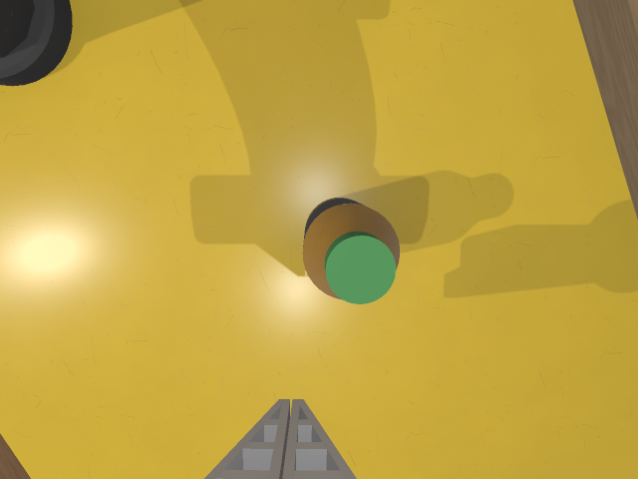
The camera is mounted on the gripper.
To line up with the bottle at <351, 253>, the gripper must shift right.
To face point <447, 61> head-on, the hand should translate 4.0 inches right and 7.3 inches up.
The left/right displacement of point <573, 348> relative to the tool tip is 8.5 inches right.
In the gripper's camera frame, the direction toward the bottle at <351, 253> is up.
The forward distance from the fingertips along the gripper's axis to the bottle at <351, 253> is 0.2 inches.
With the gripper as reference, point <488, 401> sits to the right.
